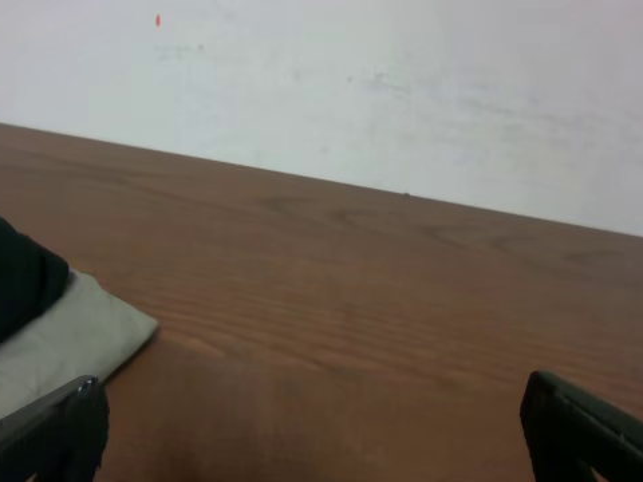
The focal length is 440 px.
Estimate depth: the spot at (403, 168). Reply in plain English. Estimated at 612 millimeters.
How far back is the spot at (161, 206) relative to the spot at (350, 430), as seen by the camera? Reply in plain English. The gap is 188 millimeters.
At what distance from the camera does the spot at (89, 193) appear? Reply in plain English. Approximately 466 millimeters.
How far back from the lens is the spot at (533, 192)? Reply in plain English. It's about 632 millimeters away.
From the camera, how far is the spot at (103, 23)? Reply in plain English. Roughly 517 millimeters from the viewpoint.
How far is the spot at (350, 430) to the spot at (192, 137)? Reply in plain English. I'd say 450 millimeters.
Depth to the spot at (192, 137), please. Reply in plain English. About 589 millimeters.
I need the actual distance from the spot at (103, 23) to the spot at (89, 193), not the on-screen one. Reply in plain English. My estimate is 220 millimeters.
